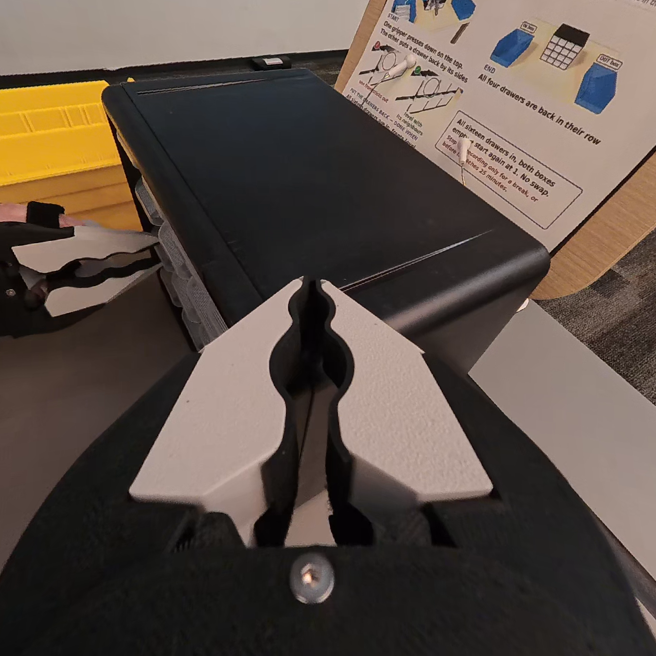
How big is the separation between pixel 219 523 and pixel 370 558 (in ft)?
0.079

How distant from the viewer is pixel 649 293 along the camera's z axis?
5.424 feet

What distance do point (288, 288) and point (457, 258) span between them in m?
0.097

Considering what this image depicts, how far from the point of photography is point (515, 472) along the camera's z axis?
0.070 m

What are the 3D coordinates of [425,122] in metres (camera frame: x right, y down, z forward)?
(0.089, -0.189, 0.342)

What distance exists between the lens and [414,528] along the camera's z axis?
0.198ft

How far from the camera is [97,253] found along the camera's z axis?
0.941 feet

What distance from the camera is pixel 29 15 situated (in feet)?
6.436

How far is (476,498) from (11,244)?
32.4 centimetres

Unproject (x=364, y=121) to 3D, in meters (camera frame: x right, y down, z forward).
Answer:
(0.025, -0.144, 0.259)

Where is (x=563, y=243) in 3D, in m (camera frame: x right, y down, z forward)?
(0.169, -0.062, 0.276)

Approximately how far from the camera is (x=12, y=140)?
1.567 ft

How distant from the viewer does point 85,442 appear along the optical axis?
0.313 metres

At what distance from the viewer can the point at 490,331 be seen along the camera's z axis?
220mm

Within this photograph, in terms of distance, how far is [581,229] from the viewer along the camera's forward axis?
0.268 m
